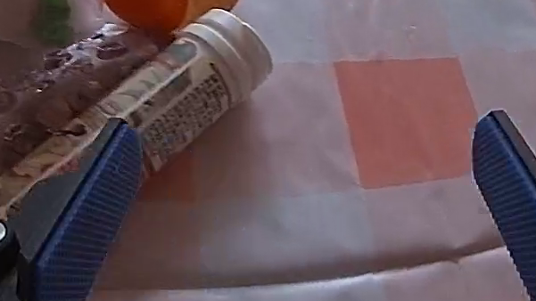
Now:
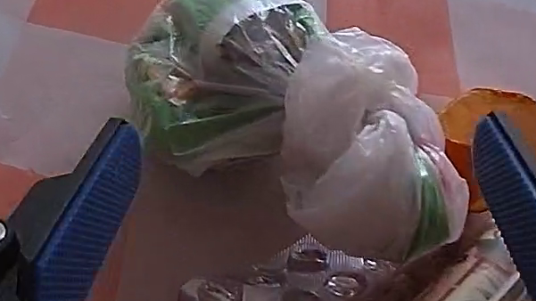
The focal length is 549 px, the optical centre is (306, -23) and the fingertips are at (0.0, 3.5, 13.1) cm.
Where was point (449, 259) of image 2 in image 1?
[132, 64]
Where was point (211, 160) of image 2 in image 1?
out of view
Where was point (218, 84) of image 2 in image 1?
out of view
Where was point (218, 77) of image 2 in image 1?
out of view
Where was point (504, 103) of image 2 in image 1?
out of view
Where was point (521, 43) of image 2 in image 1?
out of view
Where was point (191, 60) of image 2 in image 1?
out of view
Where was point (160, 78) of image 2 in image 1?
out of view
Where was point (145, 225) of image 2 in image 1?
out of view
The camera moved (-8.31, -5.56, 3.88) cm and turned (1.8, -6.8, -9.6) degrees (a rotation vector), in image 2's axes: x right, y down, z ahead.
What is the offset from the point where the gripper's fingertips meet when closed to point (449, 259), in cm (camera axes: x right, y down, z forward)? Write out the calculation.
Match in image 1: (132, 64)
Lens distortion: too large to triangulate
Depth ≈ 14.0 cm
Right of the camera ≈ 4.1 cm
Down from the camera ≈ 8.2 cm
From the fingertips = (right, down, depth) − fingertips = (4.1, 8.2, 14.0) − (0.0, 3.5, 13.1) = (4.1, 4.7, 0.9) cm
Between the fingers? no
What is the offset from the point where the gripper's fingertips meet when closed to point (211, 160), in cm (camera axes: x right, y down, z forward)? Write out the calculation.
Match in image 1: out of view, so can't triangulate
Depth ≈ 13.9 cm
Right of the camera ≈ -2.5 cm
Down from the camera ≈ 4.9 cm
From the fingertips = (right, down, depth) − fingertips = (-2.5, 4.9, 13.9) − (0.0, 3.5, 13.1) = (-2.5, 1.4, 0.8) cm
Between the fingers? maybe
